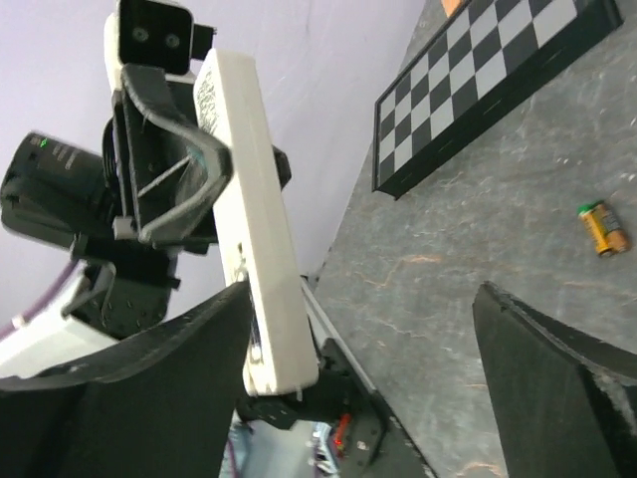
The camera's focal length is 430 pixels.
Looking down from my wrist, is the black-and-white checkered board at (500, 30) off to my left? Reply YES or NO.
NO

tcp to the black-and-white checkered board along the approach axis, how far
Measure in metres.
0.337 meters

